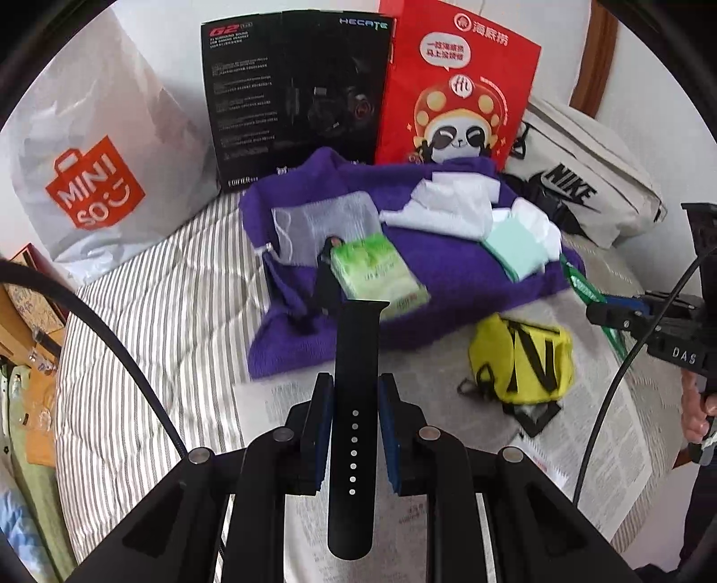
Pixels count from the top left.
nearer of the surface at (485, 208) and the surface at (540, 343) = The surface at (540, 343)
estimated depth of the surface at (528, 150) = 32.6 centimeters
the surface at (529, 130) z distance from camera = 30.5 centimeters
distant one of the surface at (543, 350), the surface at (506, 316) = The surface at (506, 316)
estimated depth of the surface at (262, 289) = 23.3 centimeters
